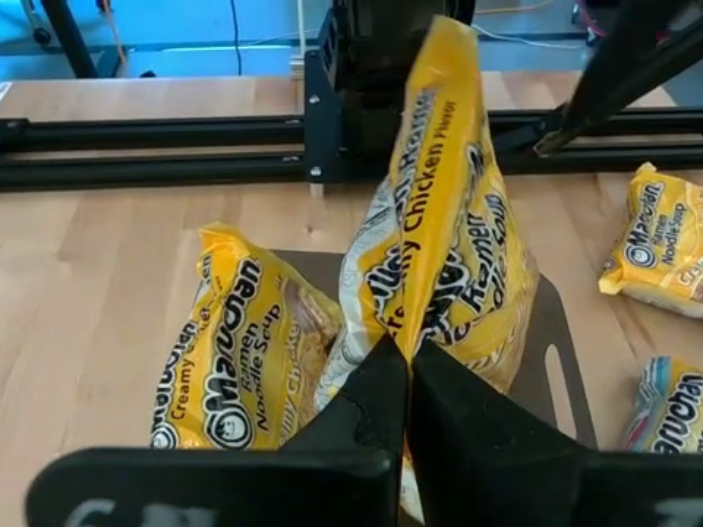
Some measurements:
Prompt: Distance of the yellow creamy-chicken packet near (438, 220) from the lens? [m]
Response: 0.114 metres.

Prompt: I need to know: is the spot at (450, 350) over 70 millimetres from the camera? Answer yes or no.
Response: Yes.

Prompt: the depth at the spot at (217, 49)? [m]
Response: 2.042 metres.

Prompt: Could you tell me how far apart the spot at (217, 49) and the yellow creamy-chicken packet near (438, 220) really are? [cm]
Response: 221.4 centimetres.

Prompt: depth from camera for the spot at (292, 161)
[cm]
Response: 42.4 centimetres.

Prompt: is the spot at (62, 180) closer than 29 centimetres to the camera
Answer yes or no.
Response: No.

